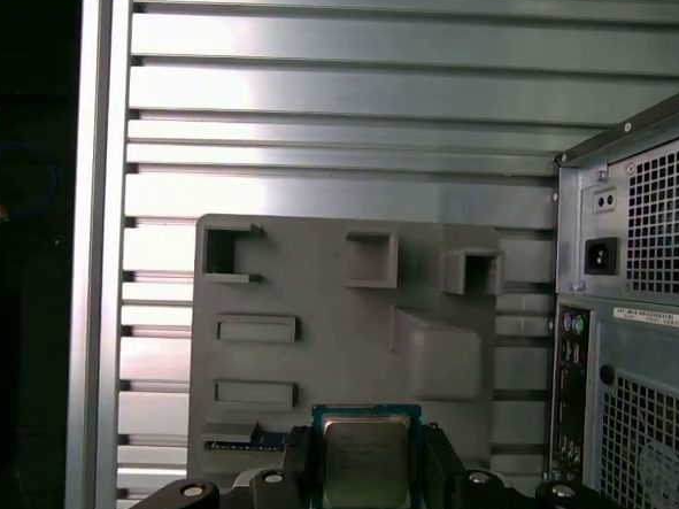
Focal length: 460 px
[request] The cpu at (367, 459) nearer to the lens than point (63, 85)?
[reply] yes
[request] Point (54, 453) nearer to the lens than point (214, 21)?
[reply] no
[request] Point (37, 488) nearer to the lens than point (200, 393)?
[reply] no
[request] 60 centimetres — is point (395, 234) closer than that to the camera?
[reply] yes
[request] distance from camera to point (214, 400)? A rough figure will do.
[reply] 31 centimetres
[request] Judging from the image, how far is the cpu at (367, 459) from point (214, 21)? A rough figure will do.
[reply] 32 centimetres
